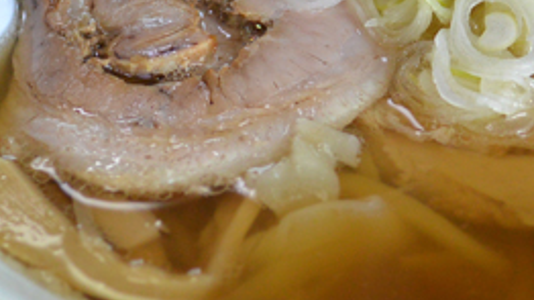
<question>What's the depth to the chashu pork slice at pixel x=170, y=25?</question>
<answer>206mm</answer>
